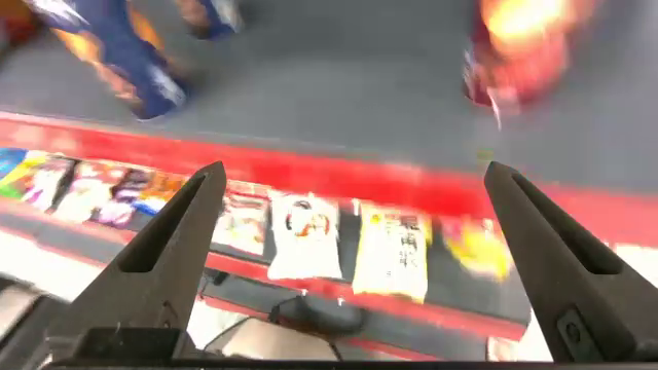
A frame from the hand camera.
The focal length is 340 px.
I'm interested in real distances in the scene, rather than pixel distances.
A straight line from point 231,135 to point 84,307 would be 28 centimeters long.
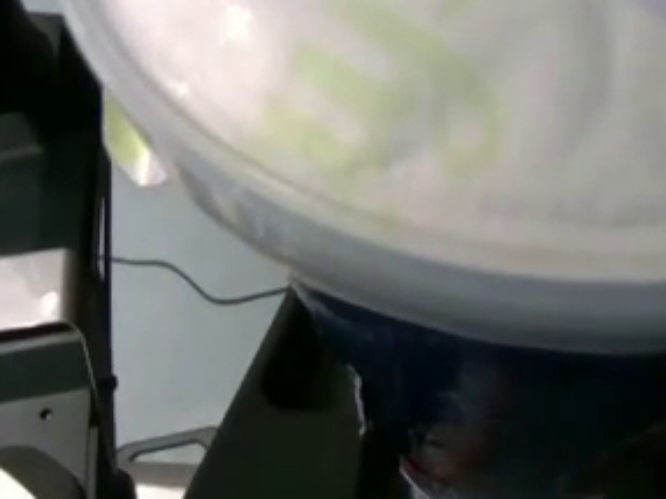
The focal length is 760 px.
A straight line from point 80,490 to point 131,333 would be 95 centimeters long.
